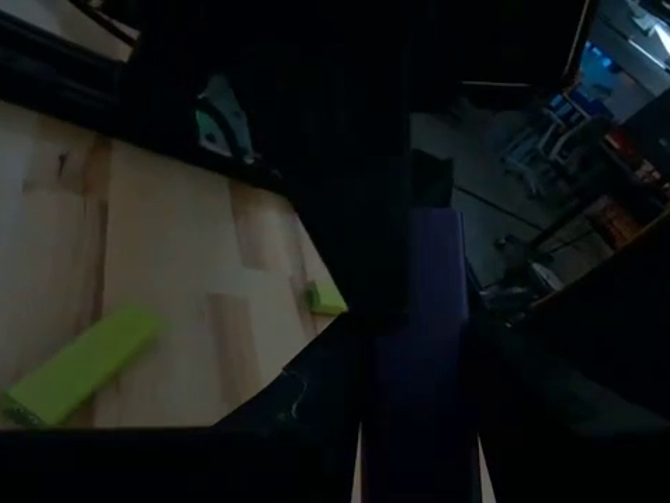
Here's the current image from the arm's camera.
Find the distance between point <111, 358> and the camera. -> 9.3 in.
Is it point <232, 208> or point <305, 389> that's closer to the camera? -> Point <305, 389>.
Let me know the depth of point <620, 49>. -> 174.1 in.
